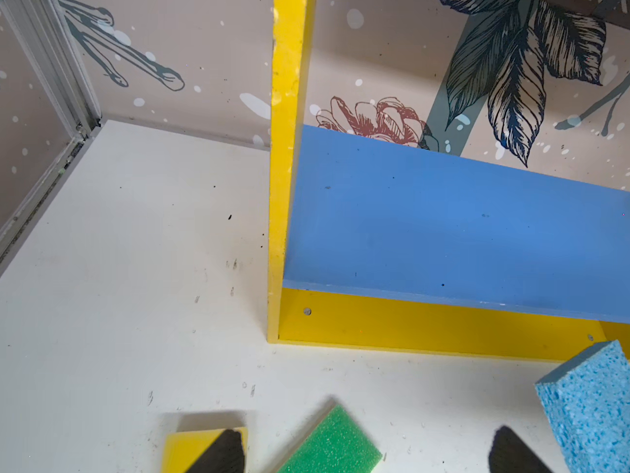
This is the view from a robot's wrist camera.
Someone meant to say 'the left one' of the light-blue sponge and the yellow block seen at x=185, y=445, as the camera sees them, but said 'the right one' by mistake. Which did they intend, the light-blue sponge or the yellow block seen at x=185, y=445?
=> The yellow block.
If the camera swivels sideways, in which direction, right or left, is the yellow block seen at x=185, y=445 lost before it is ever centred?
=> Right.
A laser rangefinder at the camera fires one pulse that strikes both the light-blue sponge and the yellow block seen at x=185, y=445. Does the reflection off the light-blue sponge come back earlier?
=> Yes.
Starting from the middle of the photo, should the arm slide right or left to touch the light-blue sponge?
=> Right.
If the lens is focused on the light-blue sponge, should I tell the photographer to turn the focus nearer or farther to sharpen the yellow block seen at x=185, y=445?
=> Farther.
